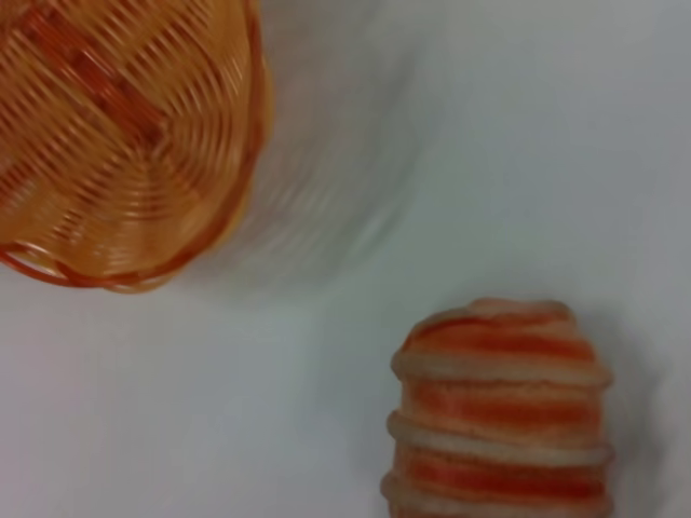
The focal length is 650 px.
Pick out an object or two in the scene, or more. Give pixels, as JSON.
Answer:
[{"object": "bread", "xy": [502, 422]}, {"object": "basket", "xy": [120, 130]}]

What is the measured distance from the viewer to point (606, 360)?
0.659ft

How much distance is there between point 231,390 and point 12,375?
8.6cm

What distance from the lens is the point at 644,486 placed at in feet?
0.640

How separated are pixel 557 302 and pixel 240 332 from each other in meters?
0.106

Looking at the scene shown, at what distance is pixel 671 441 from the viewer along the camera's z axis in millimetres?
195

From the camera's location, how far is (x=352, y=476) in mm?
213

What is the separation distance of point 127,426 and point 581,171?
0.580 feet

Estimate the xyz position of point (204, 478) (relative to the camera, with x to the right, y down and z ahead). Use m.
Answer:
(-0.050, 0.074, 0.224)

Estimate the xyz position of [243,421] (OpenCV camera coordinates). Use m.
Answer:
(-0.037, 0.055, 0.224)

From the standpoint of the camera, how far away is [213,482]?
0.223m

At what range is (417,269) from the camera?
217 millimetres

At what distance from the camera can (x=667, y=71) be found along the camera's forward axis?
208mm

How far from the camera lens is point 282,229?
0.750 feet

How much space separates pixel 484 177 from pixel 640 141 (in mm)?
49

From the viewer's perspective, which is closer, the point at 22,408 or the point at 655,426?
the point at 655,426
